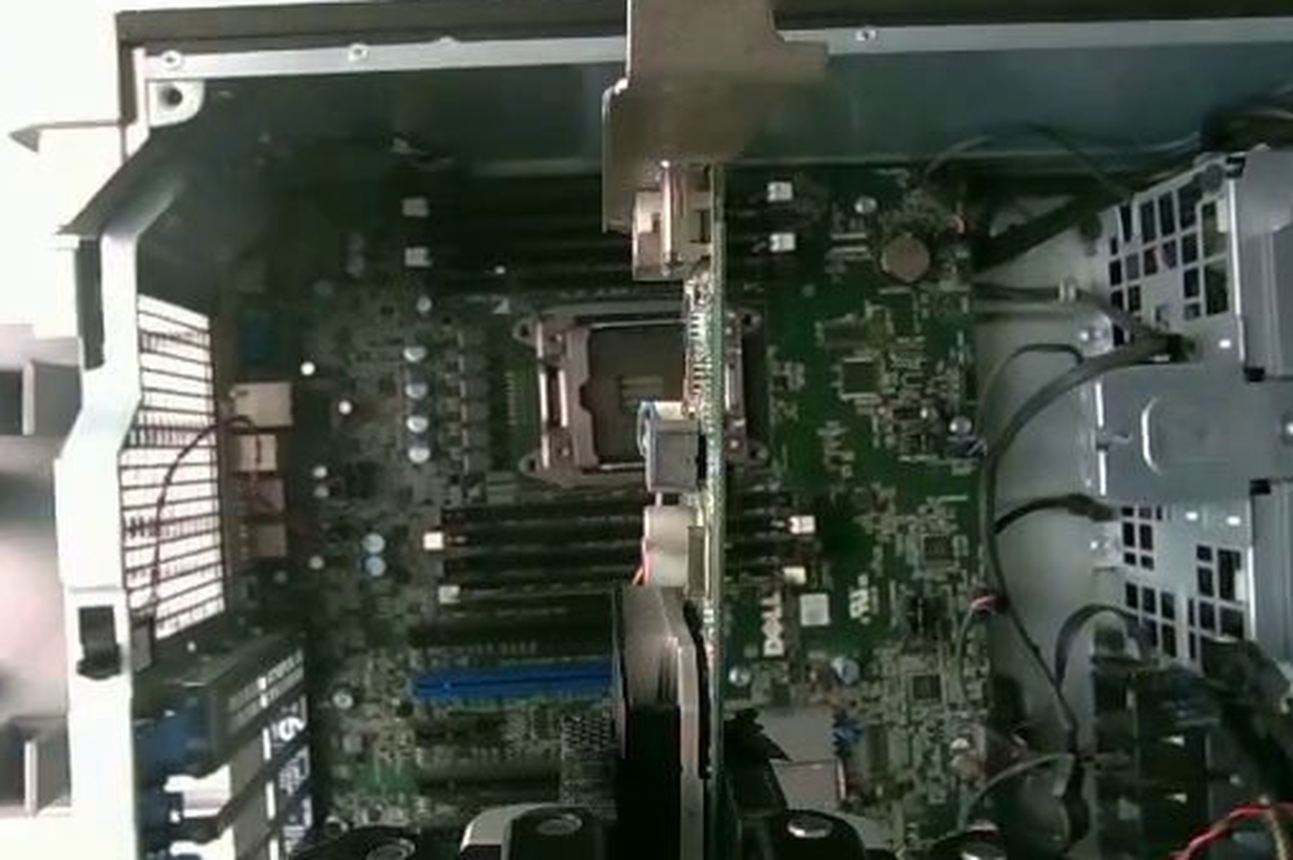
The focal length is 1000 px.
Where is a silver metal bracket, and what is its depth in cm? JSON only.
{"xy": [1187, 433], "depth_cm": 34.2}
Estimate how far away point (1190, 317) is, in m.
0.37
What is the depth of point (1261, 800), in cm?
33.7
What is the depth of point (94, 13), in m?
0.26
